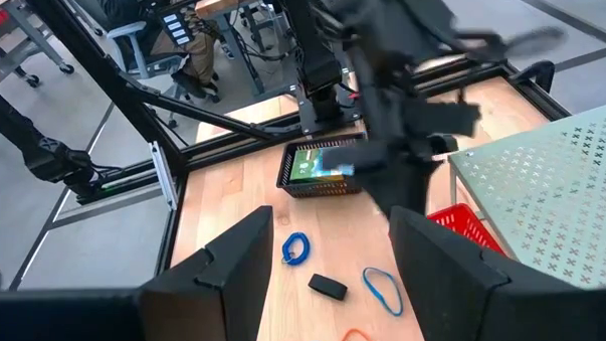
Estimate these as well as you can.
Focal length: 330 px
**What is the depth value of the spot at (x=335, y=190)? In meters, please. Answer in JSON.**
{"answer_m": 0.57}

**Could you tell me how far apart the spot at (x=593, y=208) and the spot at (x=109, y=153) really are? In meters, please. Answer in JSON.**
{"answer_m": 2.94}

**what depth is the spot at (x=157, y=222) at
In meters, please. Answer in JSON.**
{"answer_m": 1.92}

**Determine the additional camera distance of the spot at (x=140, y=41) over the spot at (x=65, y=31). In meters, please. Answer in JSON.**
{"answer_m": 1.43}

**Which has more distance from the camera: the spot at (x=109, y=153) or the spot at (x=76, y=245)? Answer in JSON.**
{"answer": "spot at (x=109, y=153)"}

**Depth of the spot at (x=593, y=208) from the viewer? In meters, please. Answer in JSON.**
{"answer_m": 0.30}

**What's the 3D distance the spot at (x=76, y=245) to the spot at (x=335, y=190)? In meters, please. Answer in JSON.**
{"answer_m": 2.06}

**Using depth, how far is the spot at (x=140, y=41) from the spot at (x=157, y=222)? In meters, please. Answer in JSON.**
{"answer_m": 1.09}

